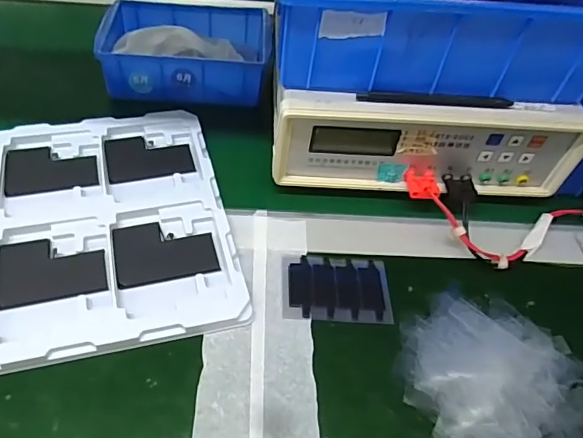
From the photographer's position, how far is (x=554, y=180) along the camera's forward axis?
488 mm

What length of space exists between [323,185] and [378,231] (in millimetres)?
72

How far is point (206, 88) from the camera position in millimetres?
553

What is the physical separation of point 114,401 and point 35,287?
4.91 inches

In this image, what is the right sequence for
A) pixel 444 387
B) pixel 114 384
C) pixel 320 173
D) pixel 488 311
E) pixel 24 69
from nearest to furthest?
pixel 114 384
pixel 444 387
pixel 488 311
pixel 320 173
pixel 24 69

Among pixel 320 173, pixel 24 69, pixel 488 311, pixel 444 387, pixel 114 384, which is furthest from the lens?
pixel 24 69

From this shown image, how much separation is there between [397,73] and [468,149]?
103mm

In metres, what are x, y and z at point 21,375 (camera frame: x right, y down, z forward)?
(-0.203, 0.118, 0.326)

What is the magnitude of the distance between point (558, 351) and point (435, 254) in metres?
0.12

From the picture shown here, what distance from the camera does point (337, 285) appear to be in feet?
1.38

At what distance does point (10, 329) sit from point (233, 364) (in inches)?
7.04

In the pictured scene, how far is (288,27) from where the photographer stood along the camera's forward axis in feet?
1.29

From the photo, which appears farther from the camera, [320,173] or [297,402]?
[320,173]

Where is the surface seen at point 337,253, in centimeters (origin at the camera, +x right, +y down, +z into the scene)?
(4.2, 3.3, 44.5)

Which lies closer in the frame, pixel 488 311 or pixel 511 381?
pixel 511 381

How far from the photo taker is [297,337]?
382 mm

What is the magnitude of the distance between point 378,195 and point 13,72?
504mm

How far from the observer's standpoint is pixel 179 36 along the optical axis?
0.58 meters

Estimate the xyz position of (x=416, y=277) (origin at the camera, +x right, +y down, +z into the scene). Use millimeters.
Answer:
(111, 55, 435)

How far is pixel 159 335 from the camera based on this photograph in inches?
14.07

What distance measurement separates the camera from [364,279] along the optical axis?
430 mm

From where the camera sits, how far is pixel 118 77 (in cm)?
53.6
